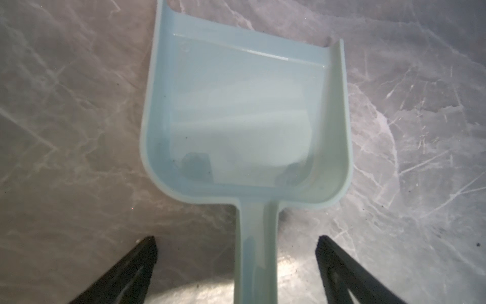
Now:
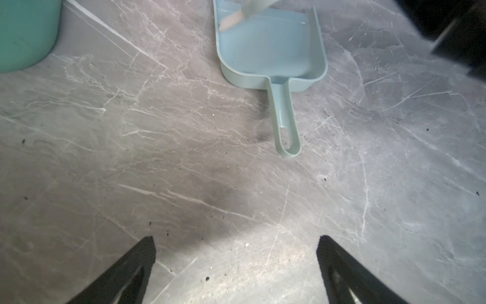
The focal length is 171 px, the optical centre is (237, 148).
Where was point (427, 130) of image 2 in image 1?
[477, 245]
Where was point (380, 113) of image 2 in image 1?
[416, 221]
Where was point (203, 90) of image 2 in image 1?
[123, 193]
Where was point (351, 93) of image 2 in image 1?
[379, 188]
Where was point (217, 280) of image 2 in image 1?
out of view
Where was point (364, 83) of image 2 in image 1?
[400, 172]
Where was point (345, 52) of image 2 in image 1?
[378, 117]
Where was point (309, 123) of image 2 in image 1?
[307, 246]
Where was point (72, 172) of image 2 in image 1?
out of view
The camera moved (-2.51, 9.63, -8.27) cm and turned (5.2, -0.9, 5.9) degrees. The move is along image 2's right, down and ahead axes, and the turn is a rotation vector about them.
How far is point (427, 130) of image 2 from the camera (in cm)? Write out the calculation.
Same point in image 1: (477, 245)
Lens distortion: small, but non-square pixels can throw off triangulation
Depth ≈ 22.8 cm
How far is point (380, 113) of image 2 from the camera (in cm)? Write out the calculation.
Same point in image 1: (416, 221)
Lens distortion: small, but non-square pixels can throw off triangulation
Depth ≈ 21.8 cm
